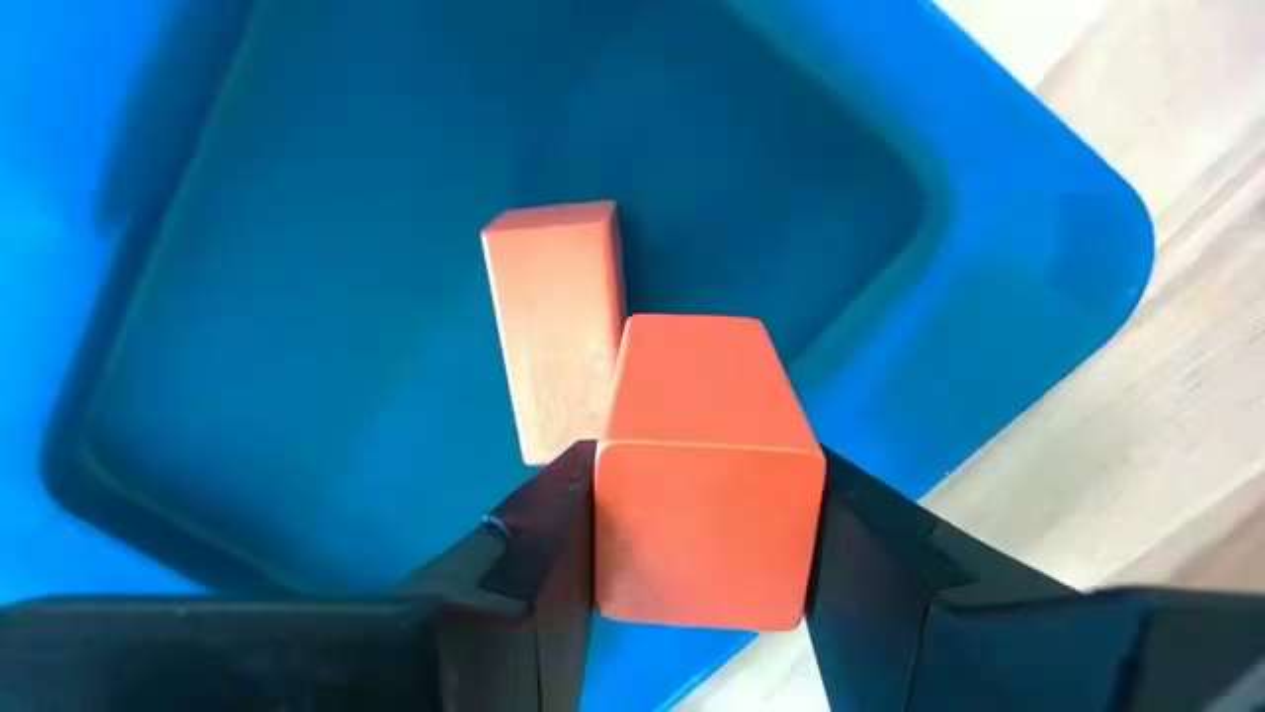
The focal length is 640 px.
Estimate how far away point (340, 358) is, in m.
0.193
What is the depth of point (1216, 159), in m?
0.158
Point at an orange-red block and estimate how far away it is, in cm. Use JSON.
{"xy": [708, 483], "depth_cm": 8.6}
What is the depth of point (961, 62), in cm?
9.9
